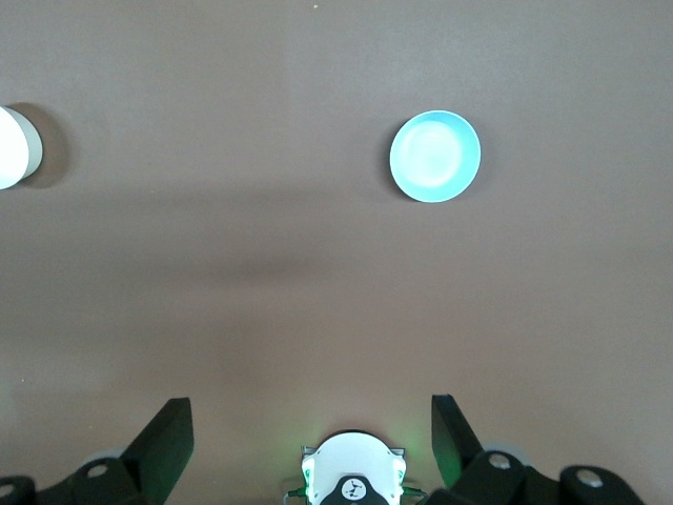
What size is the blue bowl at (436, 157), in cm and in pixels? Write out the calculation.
Actual size ≈ 12.1 cm
Edges: (435, 110), (435, 202)
Apparent size = 202 - 110 = 92 px
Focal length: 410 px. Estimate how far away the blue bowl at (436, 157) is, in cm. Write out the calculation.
Depth = focal length · actual size / apparent size = 410 · 12.1 / 92 = 53.9 cm
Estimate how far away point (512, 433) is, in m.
0.712
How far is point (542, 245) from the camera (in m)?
0.610
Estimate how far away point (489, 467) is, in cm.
10.1
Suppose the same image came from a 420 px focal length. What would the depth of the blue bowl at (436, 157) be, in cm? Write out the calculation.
Depth = focal length · actual size / apparent size = 420 · 12.1 / 92 = 55.2 cm
